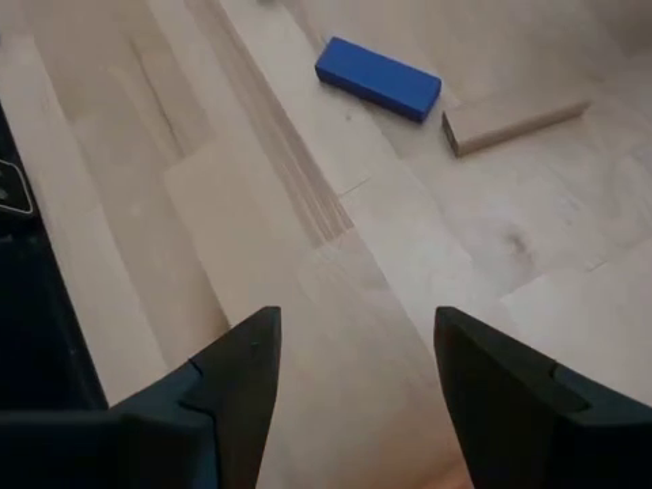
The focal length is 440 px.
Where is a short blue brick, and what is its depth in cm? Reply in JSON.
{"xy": [357, 69], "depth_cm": 26.9}
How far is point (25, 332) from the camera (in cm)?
29.5
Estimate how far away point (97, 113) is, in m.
0.32
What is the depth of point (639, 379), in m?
0.22
